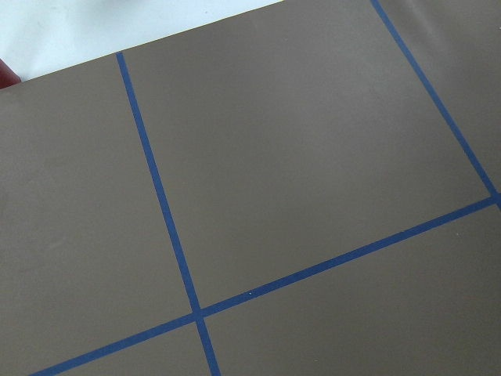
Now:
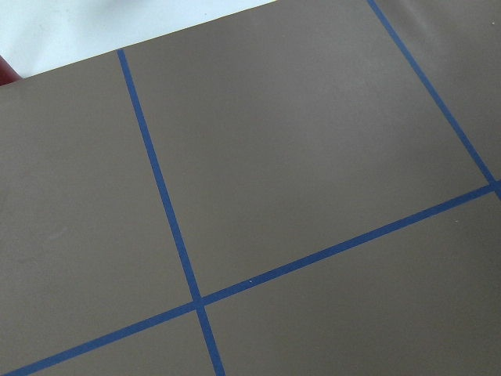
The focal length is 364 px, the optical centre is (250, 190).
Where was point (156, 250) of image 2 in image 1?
[155, 260]
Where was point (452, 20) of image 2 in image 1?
[459, 25]
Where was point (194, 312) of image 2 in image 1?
[194, 323]
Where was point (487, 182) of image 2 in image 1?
[489, 195]
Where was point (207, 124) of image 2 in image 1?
[207, 132]
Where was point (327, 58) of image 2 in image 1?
[330, 63]
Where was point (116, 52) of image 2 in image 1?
[115, 56]
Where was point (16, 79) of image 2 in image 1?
[16, 82]
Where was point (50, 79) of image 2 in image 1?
[48, 83]
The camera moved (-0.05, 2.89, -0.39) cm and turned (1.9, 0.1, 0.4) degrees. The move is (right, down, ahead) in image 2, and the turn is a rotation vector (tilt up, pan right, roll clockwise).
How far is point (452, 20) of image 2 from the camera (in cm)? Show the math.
Same point in image 1: (459, 25)
Lens distortion: small
With the camera's turn undone = (459, 25) rotated by (-1.9, -0.1, -0.4) degrees = (454, 38)
Parallax in y = 38 - 20 = 18 px
Pixels from centre = 38 - 190 = -152 px
Depth = (focal length · move down - pixels from centre · move ahead) / parallax = (364 · 2.89 - (-152) · (-0.39)) / 18 = (1051.96 - 59.28) / 18 = 992.68 / 18 = 55.1 cm
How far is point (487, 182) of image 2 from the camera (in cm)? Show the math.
Same point in image 1: (489, 195)
Lens distortion: small
With the camera's turn undone = (489, 195) rotated by (-1.9, -0.1, -0.4) degrees = (488, 205)
Parallax in y = 205 - 182 = 23 px
Pixels from centre = 205 - 190 = 15 px
Depth = (focal length · move down - pixels from centre · move ahead) / parallax = (364 · 2.89 - 15 · (-0.39)) / 23 = (1051.96 - (-5.85)) / 23 = 1057.81 / 23 = 46.0 cm
